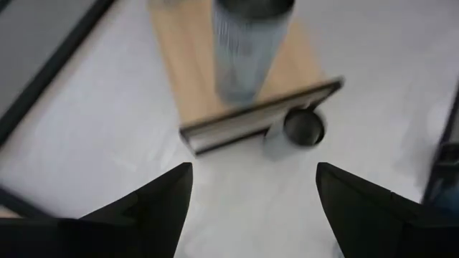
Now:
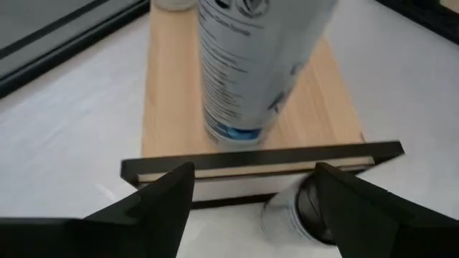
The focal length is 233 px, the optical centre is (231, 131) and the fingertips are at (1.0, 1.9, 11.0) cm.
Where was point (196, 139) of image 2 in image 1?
[213, 101]
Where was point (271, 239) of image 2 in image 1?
[274, 156]
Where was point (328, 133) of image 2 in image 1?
[298, 79]
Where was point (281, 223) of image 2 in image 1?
[278, 144]
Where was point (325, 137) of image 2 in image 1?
[297, 81]
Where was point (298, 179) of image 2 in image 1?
[284, 113]
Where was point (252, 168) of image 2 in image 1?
[252, 114]
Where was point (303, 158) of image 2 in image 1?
[284, 98]
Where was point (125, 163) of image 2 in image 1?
[180, 132]
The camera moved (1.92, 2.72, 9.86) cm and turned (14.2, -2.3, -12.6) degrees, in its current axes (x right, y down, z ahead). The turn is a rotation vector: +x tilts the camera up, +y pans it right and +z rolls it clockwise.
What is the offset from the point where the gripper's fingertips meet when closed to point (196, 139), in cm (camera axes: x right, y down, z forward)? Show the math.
Same point in image 1: (213, 101)
Lens distortion: small
Without the rotation = (213, 101) rotated by (-14.2, 2.3, 12.6) degrees = (223, 156)
Disparity in x = 223 - 196 = 27 px
Pixels from centre = 223 - 231 = -8 px
Depth = (focal length · move right - pixels from centre · move ahead) / disparity = (233 · 1.92 - (-8) · 9.86) / 27 = (447.36 - (-78.88)) / 27 = 526.24 / 27 = 19.5 cm
Right of the camera = (x - centre x) · depth / focal length = (196 - 231) · 19.5 / 233 = -2.9 cm
Down from the camera = (y - centre y) · depth / focal length = (139 - 131) · 19.5 / 233 = 0.7 cm
Offset = (right, down, depth) - fingertips = (-2.9, 0.7, 19.5) - (1.0, 1.9, 11.0) = (-3.9, -1.2, 8.5) cm
If I closed now, would that point be between the fingertips? no
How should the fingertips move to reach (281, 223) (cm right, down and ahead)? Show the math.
Same point in image 1: (278, 144)
Lens distortion: small
Without the rotation = (278, 144) rotated by (-14.2, 2.3, 12.6) degrees = (280, 216)
Disparity in y = 216 - 223 = -7 px, too small to triangulate
Depth by eye ≈ 20.3 cm
Right of the camera = (x - centre x) · depth / focal length = (281 - 231) · 20.3 / 233 = 4.4 cm
Down from the camera = (y - centre y) · depth / focal length = (223 - 131) · 20.3 / 233 = 8.0 cm
Offset = (right, down, depth) - fingertips = (4.4, 8.0, 20.3) - (1.0, 1.9, 11.0) = (3.4, 6.1, 9.3) cm
If I closed now, would that point be between the fingertips? no
